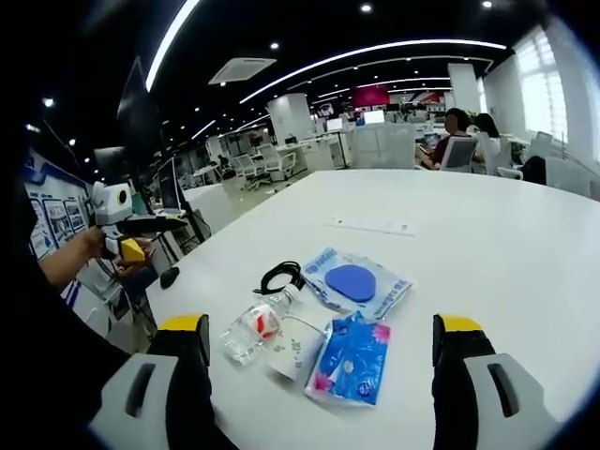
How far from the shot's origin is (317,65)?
10.135 feet

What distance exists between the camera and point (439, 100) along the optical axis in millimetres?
3838

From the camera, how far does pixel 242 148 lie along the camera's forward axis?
5.49 metres

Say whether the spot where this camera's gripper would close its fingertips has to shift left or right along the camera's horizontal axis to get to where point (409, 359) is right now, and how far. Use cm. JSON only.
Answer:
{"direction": "right", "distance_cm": 12.7}

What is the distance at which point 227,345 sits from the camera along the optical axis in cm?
27.8

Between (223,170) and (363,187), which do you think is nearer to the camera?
(363,187)

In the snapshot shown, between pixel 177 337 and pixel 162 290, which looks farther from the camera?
pixel 162 290

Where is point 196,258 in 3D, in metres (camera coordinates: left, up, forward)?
(0.449, -0.113, 0.641)

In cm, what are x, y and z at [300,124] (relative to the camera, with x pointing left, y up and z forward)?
(43.8, 305.2, 519.6)

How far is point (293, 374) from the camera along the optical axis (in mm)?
216

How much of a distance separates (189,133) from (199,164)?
3.622 ft

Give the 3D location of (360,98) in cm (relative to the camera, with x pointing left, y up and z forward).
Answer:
(-73.9, 212.9, 267.6)

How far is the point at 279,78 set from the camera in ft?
11.54

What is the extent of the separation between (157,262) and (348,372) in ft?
6.22

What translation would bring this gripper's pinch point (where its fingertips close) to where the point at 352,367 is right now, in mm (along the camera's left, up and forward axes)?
(-38, -132, 88)

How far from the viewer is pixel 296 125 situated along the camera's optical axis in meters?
5.13

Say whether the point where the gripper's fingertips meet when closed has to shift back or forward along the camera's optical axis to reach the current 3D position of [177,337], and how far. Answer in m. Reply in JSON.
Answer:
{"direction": "back", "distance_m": 0.063}

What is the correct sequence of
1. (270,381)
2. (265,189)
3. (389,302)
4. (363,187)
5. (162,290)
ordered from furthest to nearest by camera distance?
1. (265,189)
2. (363,187)
3. (162,290)
4. (389,302)
5. (270,381)

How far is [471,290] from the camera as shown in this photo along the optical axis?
0.28m

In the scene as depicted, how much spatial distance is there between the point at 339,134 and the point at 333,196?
3054 millimetres

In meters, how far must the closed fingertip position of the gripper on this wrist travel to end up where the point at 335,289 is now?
0.26

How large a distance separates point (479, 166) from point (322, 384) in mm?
1906

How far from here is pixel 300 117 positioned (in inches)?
202.57

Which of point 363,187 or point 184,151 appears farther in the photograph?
point 184,151

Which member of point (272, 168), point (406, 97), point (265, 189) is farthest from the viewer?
point (406, 97)

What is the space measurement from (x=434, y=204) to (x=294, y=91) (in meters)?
6.06

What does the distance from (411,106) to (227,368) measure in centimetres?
627.4
